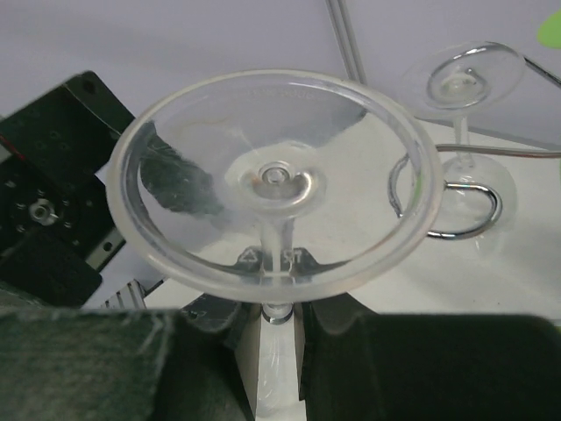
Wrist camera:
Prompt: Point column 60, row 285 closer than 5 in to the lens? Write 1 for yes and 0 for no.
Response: 0

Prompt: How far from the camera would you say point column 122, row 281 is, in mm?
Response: Estimated at 763 mm.

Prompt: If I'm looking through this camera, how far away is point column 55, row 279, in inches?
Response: About 7.5 in.

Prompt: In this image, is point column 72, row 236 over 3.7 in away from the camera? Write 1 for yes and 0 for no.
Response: 1

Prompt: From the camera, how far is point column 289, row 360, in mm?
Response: Its depth is about 482 mm.

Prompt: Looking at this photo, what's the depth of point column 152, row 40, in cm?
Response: It's about 60.5 cm away.

